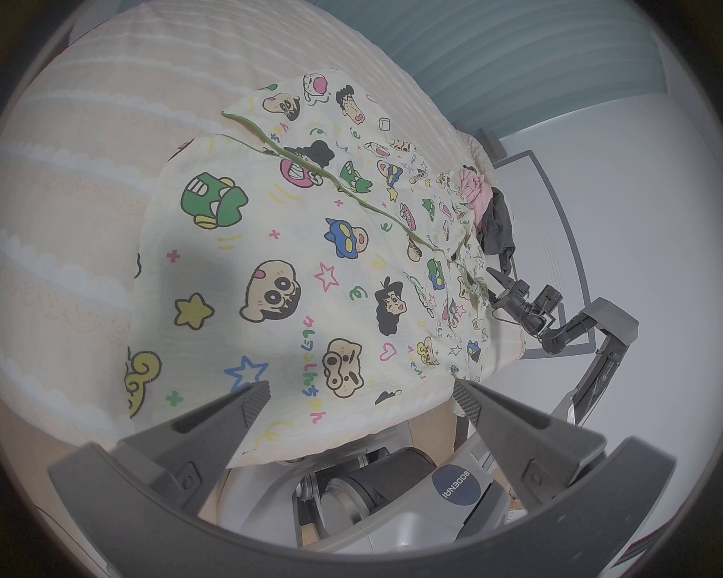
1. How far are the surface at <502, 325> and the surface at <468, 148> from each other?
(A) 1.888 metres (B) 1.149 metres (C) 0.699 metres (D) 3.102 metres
(B)
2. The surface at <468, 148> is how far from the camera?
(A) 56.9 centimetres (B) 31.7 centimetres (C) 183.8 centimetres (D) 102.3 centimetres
(D)
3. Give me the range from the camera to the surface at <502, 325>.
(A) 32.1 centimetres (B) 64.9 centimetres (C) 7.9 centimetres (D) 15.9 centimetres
(B)
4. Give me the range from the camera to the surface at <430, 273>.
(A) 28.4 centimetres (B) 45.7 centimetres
(A)
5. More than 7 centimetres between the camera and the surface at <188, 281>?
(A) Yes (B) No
(A)
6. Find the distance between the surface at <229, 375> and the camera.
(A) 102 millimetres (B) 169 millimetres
(A)
